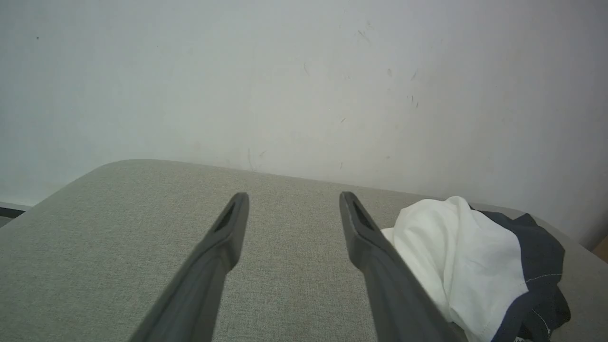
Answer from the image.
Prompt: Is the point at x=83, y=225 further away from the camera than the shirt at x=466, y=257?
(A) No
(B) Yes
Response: (B) Yes

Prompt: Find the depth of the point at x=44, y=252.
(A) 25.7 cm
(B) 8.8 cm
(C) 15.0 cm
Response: (A) 25.7 cm

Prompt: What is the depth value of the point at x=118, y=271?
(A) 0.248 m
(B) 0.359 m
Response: (A) 0.248 m

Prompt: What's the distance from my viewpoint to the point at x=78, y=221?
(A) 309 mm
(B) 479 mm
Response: (A) 309 mm

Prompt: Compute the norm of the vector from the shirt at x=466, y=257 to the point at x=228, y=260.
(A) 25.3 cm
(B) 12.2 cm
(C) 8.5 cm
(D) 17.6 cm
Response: (A) 25.3 cm

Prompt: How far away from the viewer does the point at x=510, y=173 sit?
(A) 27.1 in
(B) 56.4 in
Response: (A) 27.1 in

